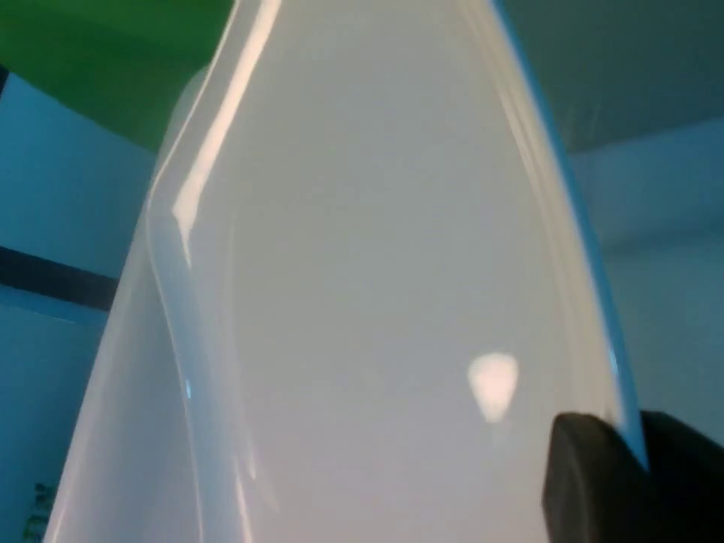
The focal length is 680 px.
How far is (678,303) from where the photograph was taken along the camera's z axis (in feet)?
0.971

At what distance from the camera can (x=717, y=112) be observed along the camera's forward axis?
31.2cm

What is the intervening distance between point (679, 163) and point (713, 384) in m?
0.106

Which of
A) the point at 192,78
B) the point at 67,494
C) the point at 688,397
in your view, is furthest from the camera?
the point at 192,78

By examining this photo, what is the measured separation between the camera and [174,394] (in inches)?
15.94

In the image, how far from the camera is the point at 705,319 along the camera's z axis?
11.24 inches

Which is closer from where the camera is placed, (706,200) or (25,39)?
(706,200)

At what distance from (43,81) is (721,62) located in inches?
18.02

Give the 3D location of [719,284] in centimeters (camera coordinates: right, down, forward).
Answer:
(14.9, 0.6, 28.7)

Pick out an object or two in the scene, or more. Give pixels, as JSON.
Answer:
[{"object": "large glossy white squarish plate", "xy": [355, 301]}]

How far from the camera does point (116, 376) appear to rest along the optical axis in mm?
395

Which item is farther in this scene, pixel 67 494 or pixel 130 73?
pixel 130 73

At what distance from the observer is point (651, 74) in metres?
0.337

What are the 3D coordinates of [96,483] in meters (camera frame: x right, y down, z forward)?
(-0.148, 0.118, 0.381)

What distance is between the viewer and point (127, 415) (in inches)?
15.47

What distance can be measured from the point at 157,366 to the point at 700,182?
30.5 cm

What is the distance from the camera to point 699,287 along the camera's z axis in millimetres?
292

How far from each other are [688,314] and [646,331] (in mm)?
19
